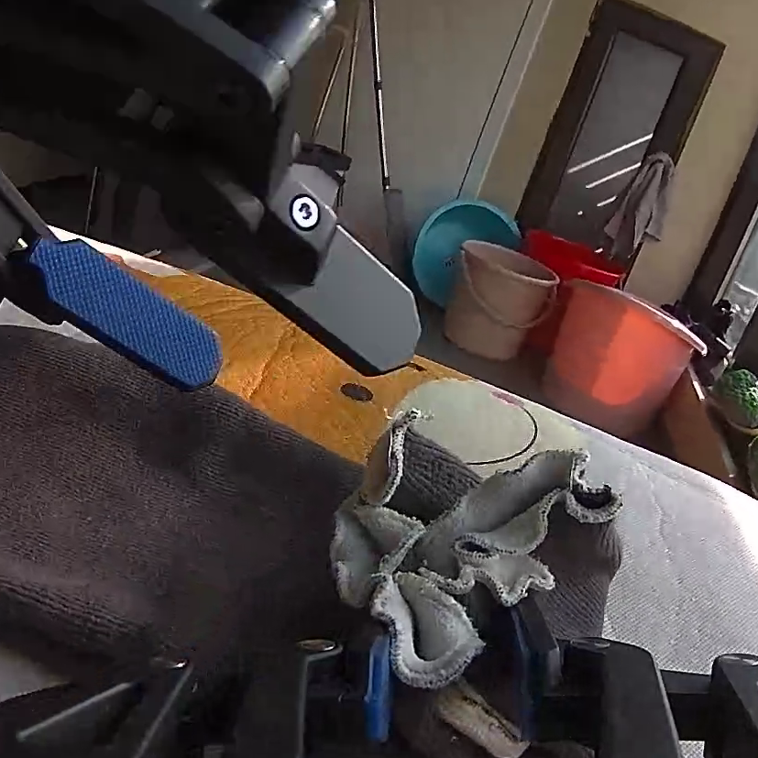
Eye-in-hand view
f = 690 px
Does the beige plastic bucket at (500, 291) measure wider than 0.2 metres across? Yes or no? Yes.
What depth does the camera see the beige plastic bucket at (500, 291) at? Depth: 1.72 metres.
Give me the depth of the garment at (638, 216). 1.99 metres or so.
